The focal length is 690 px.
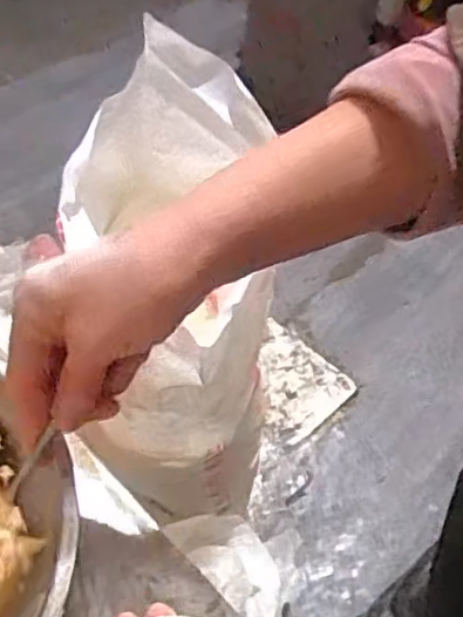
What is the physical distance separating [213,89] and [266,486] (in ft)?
2.383

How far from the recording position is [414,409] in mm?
1324

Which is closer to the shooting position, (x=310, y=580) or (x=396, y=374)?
(x=310, y=580)

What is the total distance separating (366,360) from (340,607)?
453mm

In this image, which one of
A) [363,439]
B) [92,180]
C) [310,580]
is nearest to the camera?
[92,180]

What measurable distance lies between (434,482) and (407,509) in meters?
0.077

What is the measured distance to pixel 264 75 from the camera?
5.617 feet

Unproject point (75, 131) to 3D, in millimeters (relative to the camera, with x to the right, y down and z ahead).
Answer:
(-410, -466, 1784)

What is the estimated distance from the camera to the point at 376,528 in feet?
3.913

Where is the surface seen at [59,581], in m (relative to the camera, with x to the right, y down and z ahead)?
(-0.078, 0.123, 0.319)

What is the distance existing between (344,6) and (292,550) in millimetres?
1190

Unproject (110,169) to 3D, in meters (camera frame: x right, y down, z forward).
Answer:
(-0.150, -0.174, 0.848)

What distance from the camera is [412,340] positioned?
1374 mm

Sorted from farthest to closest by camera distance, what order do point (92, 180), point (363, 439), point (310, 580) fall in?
point (363, 439)
point (310, 580)
point (92, 180)

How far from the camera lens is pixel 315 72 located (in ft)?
5.670

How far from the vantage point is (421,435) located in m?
1.303

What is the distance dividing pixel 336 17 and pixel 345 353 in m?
0.805

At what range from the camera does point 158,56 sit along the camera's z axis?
0.740m

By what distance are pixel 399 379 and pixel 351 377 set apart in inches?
3.66

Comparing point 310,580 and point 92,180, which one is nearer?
point 92,180

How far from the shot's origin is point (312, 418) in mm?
1287

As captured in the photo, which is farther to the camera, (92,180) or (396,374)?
(396,374)

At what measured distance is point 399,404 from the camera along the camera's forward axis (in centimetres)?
132.7
